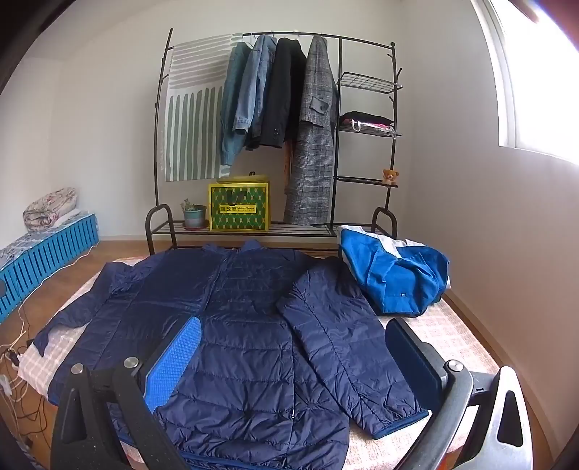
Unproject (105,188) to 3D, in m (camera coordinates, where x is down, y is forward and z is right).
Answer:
(-0.592, 1.516, -1.791)

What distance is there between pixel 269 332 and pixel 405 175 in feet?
5.616

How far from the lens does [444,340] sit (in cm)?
39.8

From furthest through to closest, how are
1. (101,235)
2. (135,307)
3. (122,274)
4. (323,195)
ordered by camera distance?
1. (101,235)
2. (323,195)
3. (122,274)
4. (135,307)

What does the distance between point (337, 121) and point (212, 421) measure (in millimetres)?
1348

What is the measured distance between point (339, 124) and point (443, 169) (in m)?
0.750

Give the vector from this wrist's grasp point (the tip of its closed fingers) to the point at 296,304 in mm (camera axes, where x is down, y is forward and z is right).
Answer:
(74, 311, 8)

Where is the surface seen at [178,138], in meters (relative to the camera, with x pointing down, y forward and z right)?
(-0.659, 1.075, -0.666)

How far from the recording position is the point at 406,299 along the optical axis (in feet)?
1.559

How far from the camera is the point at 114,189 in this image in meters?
1.532

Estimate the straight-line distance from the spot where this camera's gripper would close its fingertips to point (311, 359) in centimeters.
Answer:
24.8

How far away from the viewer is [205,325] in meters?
0.379

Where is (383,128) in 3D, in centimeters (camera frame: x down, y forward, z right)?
(-67.8, 102.8, 50.8)

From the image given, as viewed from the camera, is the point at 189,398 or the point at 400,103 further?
the point at 400,103

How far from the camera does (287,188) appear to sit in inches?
43.95

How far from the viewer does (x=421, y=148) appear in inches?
53.26

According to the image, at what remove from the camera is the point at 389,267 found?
50.8 cm

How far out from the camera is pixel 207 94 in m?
0.990

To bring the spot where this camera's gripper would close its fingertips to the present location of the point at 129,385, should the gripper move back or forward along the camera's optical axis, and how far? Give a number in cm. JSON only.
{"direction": "back", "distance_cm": 7.9}

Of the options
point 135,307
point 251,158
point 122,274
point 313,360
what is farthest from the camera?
point 251,158

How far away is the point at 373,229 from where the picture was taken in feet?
4.785

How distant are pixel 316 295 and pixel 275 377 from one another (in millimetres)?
218

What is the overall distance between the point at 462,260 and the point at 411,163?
916 mm

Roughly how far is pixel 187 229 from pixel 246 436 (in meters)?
1.248

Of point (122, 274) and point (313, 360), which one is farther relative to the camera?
point (122, 274)

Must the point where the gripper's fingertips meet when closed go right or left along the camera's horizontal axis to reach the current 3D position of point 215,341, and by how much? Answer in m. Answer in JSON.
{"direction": "left", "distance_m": 0.134}
